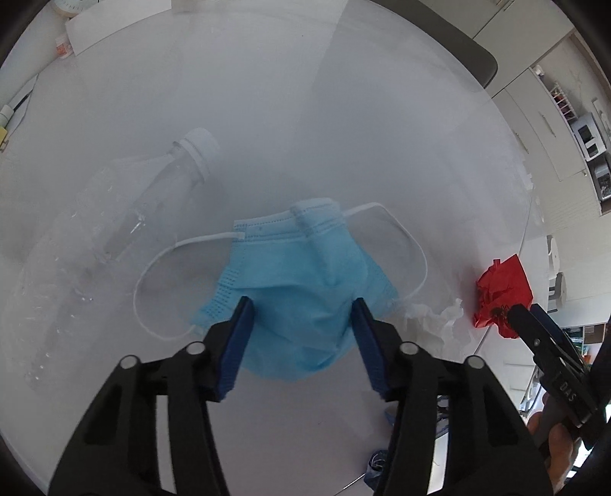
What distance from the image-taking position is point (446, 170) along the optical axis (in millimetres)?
207

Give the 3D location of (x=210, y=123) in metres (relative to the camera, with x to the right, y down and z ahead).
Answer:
(-0.071, -0.097, 0.154)

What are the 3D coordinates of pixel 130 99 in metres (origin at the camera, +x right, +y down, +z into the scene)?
(-0.159, -0.139, 0.141)

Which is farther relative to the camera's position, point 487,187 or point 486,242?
point 487,187

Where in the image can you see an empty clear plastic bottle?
(153,198)

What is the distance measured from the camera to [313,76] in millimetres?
191

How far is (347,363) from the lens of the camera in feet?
0.462

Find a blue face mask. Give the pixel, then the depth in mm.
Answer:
(298, 267), 111 mm

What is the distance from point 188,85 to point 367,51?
24.4 cm

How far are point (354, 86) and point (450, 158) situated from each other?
13.3 centimetres

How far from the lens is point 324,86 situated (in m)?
0.190

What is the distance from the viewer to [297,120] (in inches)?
6.77

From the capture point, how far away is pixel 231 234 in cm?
14.1

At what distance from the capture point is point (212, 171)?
0.146 m

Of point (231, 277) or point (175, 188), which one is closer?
point (231, 277)

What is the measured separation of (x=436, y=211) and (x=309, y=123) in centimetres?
13.6

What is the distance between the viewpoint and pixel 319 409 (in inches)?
5.11

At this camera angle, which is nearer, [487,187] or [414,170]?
[414,170]

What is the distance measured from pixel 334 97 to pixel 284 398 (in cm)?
24.9
